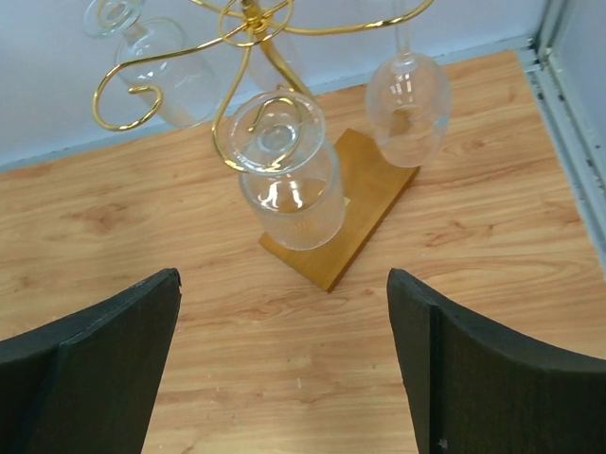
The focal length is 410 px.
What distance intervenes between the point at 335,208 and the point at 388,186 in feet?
0.85

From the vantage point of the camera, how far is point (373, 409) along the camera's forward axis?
0.46m

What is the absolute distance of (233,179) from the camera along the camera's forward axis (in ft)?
2.07

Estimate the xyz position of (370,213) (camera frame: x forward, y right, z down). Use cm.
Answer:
(52.9, 8.7, -1.8)

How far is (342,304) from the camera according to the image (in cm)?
51.2

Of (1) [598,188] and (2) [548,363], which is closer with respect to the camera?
(2) [548,363]

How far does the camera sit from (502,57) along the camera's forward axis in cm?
59.7

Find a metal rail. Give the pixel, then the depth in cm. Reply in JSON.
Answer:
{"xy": [586, 190], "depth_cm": 50.5}

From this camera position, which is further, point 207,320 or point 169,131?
point 169,131

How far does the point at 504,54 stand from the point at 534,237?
0.29 metres

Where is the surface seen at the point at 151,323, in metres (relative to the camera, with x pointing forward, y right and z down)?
(0.119, -0.044, 0.029)

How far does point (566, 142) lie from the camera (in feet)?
1.77

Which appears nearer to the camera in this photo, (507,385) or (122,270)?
(507,385)

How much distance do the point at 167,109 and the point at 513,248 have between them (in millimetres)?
415

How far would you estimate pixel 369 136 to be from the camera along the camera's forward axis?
0.60 meters

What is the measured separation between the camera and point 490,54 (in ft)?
1.98

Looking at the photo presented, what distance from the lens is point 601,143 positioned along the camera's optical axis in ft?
1.77

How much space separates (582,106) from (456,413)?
0.64m
